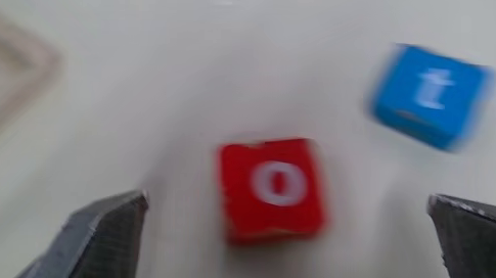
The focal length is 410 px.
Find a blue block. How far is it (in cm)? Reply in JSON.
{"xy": [431, 92], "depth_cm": 13.0}
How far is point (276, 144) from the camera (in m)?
0.119
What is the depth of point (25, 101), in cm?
14.4
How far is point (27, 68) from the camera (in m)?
0.149
